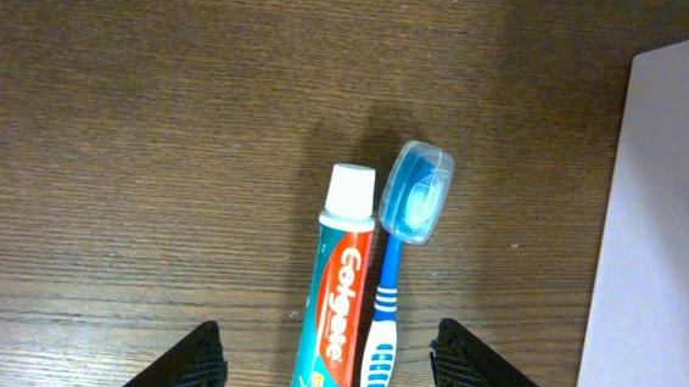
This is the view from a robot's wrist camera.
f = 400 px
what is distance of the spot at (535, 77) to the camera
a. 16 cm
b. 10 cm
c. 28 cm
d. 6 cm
a.
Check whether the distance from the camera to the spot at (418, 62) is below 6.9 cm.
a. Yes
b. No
b.
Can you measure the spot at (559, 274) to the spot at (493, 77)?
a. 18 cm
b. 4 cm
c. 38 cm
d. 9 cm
d.
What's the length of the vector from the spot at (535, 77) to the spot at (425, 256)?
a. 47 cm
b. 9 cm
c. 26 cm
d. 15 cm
b.
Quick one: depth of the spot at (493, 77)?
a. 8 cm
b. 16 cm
b.
